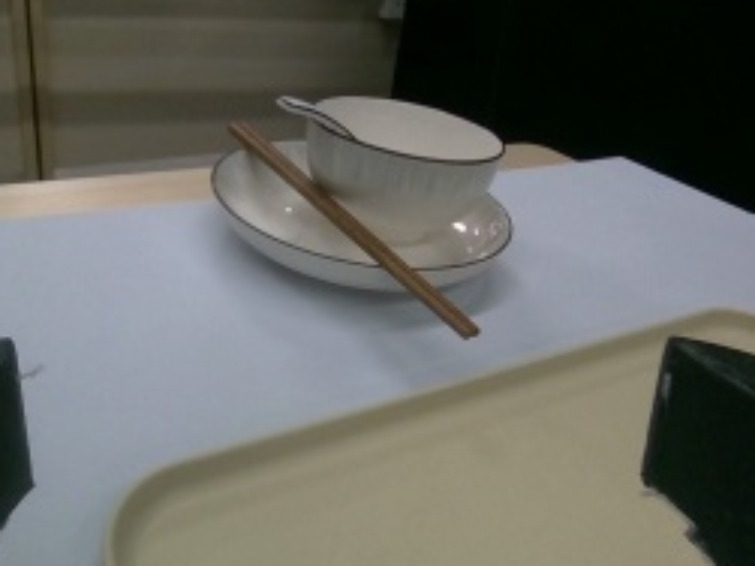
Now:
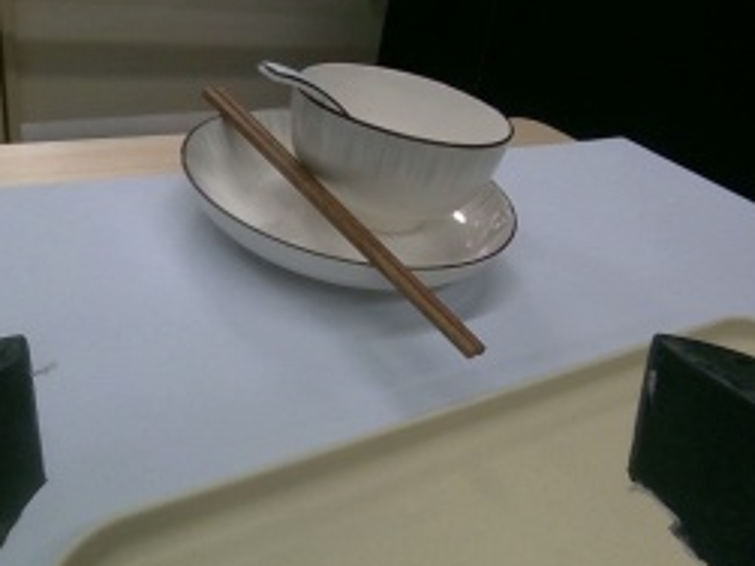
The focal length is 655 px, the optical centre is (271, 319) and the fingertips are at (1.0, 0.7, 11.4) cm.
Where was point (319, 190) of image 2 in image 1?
[333, 206]
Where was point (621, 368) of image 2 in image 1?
[612, 352]
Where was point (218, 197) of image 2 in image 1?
[244, 214]
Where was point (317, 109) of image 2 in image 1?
[329, 136]
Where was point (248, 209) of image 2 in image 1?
[271, 225]
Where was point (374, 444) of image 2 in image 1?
[383, 411]
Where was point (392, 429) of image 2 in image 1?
[393, 400]
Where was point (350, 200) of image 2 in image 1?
[362, 214]
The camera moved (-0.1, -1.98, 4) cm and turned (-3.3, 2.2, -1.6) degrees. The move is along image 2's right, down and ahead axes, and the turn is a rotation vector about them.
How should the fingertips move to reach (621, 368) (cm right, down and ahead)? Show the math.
Same point in image 1: (612, 352)
Lens distortion: small
Without the rotation = (612, 352) rotated by (3.3, -2.2, 1.6) degrees = (580, 323)
Shift in y = 323 − 368 = -45 px
Pixels from centre = 323 − 319 = 4 px
Depth = (focal length × move down − pixels from centre × move ahead) / shift = (655 × (-1.98) − 4 × 4) / (-45) = (-1296.9 − 16) / (-45) = -1312.9 / (-45) = 29.2 cm
Right of the camera = (x − centre x) × depth / focal length = (621 − 271) × 29.2 / 655 = 15.6 cm
Down from the camera = (y − centre y) × depth / focal length = (368 − 319) × 29.2 / 655 = 2.2 cm
Offset = (right, down, depth) − fingertips = (15.6, 2.2, 29.2) − (1.0, 0.7, 11.4) = (14.6, 1.5, 17.8) cm
Between the fingers? no
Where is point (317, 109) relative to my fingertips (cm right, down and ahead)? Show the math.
Same point in image 1: (329, 136)
Lens distortion: small, but the point shifts too little to triangulate reliably
Estimated depth ≈ 30.3 cm
Right of the camera = (x − centre x) × depth / focal length = (317 − 271) × 30.3 / 655 = 2.1 cm
Down from the camera = (y − centre y) × depth / focal length = (109 − 319) × 30.3 / 655 = -9.7 cm
Offset = (right, down, depth) − fingertips = (2.1, -9.7, 30.3) − (1.0, 0.7, 11.4) = (1.1, -10.4, 18.9) cm
Between the fingers? no
